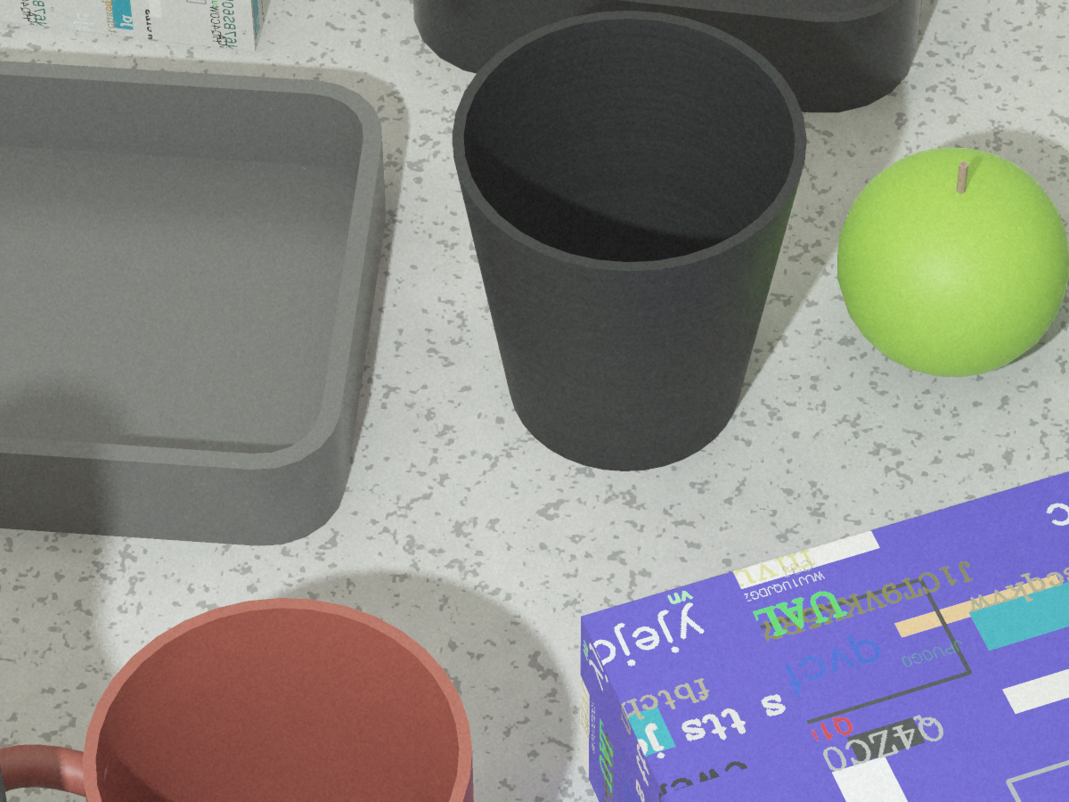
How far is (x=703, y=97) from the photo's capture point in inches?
43.93

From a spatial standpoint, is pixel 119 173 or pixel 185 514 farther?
pixel 119 173

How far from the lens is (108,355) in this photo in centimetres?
115.7

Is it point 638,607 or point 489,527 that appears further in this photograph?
point 489,527

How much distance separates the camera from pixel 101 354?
1.157 metres

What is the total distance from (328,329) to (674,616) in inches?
7.10

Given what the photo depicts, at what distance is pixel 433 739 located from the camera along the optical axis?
99.3cm

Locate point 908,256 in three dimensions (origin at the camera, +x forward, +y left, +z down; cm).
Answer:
(111.5, -9.9, -3.8)

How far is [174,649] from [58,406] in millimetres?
179

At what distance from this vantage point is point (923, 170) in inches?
44.36

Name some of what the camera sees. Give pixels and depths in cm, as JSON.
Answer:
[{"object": "cup", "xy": [627, 185], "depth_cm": 114.4}]

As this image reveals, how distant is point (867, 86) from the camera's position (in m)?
1.213

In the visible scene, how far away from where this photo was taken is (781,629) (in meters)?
1.022

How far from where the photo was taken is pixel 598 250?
115.8cm

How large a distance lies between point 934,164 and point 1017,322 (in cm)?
4.8

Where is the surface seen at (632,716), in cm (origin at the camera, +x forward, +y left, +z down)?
(100.6, -2.3, 7.6)

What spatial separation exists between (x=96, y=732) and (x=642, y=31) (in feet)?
0.855

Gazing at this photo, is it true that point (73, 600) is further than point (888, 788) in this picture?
Yes
